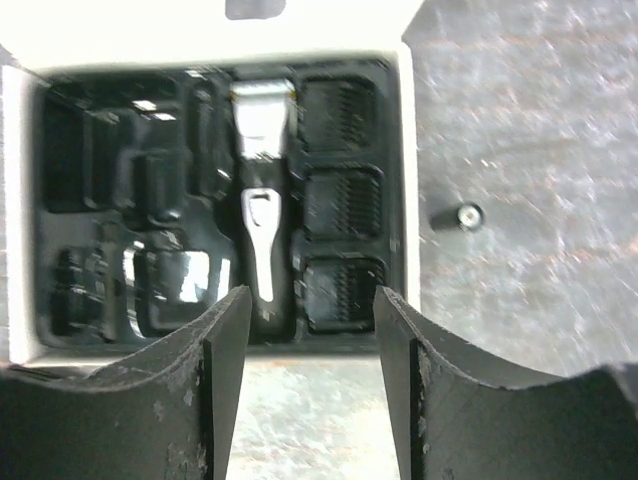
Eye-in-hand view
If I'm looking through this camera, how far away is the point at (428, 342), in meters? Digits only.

0.092

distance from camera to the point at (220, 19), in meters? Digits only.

0.262

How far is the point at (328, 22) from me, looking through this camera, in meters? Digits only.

0.258

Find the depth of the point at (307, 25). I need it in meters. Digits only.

0.258

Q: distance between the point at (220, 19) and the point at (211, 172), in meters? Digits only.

0.102

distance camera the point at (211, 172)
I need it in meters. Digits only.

0.273

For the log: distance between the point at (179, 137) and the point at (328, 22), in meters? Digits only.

0.126

